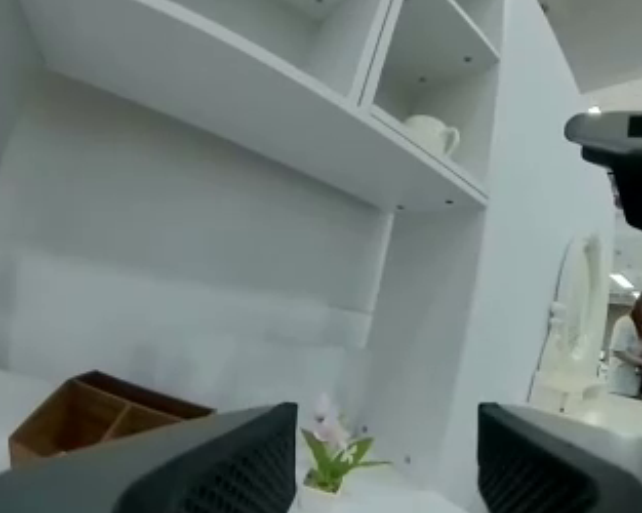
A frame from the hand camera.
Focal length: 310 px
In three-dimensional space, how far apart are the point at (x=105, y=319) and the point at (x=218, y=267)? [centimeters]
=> 19.4
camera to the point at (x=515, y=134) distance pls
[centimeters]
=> 87.9
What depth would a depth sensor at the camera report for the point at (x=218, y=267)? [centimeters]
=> 52.1
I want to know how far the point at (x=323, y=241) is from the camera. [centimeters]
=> 61.4
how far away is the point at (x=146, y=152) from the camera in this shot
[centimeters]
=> 45.5
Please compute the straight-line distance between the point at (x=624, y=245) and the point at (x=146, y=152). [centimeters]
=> 533.0
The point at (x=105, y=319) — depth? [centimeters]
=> 43.8
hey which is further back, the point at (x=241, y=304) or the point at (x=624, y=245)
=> point at (x=624, y=245)
